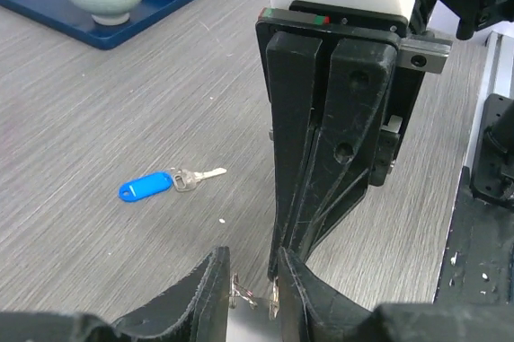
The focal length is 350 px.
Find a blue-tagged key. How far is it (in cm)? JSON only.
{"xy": [155, 183], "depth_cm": 32.4}
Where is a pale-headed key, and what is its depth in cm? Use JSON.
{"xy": [185, 179], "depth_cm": 33.4}
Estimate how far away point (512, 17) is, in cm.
20.0
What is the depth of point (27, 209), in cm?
29.8
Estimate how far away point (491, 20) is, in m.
0.199
